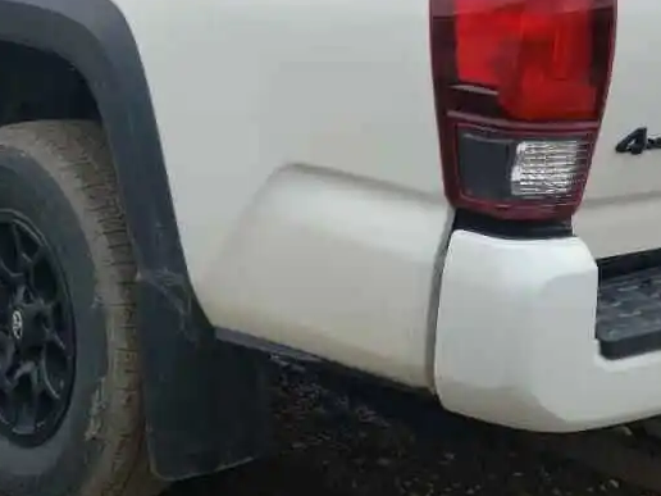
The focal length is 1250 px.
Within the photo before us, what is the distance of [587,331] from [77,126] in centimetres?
133

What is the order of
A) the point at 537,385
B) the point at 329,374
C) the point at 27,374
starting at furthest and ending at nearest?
the point at 27,374 > the point at 329,374 > the point at 537,385

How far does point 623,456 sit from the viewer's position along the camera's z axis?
3565 millimetres

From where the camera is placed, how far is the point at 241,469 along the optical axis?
3337 millimetres

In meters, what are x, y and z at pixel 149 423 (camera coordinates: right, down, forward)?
(-0.36, 0.34, 2.49)

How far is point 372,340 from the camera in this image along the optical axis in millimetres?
2071

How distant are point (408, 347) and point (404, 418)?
67.1 inches

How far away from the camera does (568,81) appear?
188 centimetres

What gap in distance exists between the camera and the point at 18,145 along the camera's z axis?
9.05 ft

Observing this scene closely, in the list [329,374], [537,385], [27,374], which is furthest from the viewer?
[27,374]

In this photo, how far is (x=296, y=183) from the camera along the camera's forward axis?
2.14 metres

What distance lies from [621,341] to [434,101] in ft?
1.57

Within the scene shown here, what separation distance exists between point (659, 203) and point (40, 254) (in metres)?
1.38

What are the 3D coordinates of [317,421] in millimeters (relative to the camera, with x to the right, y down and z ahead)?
(-39, 495, 3664)

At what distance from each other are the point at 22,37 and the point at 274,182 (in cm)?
81

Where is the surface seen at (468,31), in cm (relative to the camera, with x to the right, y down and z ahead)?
(21, -33, 188)

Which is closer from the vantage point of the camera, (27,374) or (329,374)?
(329,374)

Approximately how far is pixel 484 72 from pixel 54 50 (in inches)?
41.9

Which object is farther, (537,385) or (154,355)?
(154,355)

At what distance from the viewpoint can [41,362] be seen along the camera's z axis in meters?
2.85

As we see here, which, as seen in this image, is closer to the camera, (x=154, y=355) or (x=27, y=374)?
(x=154, y=355)

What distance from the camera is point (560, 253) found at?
191 centimetres

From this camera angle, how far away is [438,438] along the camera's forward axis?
3597 mm
